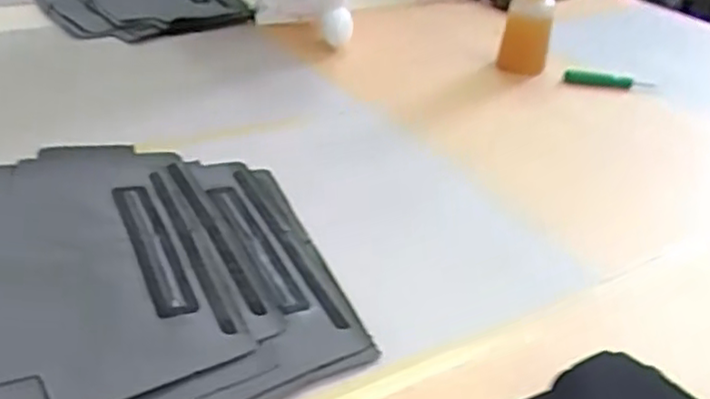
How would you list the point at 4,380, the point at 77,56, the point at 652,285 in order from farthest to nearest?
the point at 77,56 → the point at 652,285 → the point at 4,380

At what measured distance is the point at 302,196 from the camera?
630 millimetres

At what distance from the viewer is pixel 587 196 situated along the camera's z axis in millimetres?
672

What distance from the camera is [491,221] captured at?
2.059ft

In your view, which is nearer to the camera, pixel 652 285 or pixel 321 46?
pixel 652 285

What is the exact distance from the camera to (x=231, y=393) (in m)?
0.417

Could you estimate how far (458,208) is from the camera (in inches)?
24.81

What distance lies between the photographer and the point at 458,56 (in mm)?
981

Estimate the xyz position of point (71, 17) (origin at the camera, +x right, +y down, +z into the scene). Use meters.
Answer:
(-0.382, -0.245, 0.946)

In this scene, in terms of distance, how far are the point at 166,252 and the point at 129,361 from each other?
110 mm

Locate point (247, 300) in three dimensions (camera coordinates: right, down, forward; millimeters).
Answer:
(-74, 69, 482)

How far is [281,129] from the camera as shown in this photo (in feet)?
2.198

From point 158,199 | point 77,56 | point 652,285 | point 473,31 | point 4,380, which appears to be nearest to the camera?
point 4,380

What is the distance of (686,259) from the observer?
1.852 feet

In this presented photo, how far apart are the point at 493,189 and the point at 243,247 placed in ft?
0.785

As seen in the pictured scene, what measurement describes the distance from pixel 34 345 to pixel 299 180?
0.276m

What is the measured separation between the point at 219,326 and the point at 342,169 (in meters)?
0.221

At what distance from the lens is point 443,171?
0.638m

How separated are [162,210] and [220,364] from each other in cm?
16.9

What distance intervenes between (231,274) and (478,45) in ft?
2.058

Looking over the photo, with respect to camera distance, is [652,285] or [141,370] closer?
[141,370]

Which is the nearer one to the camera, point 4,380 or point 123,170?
point 4,380

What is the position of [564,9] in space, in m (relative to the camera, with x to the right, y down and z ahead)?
(0.344, -0.312, 1.154)
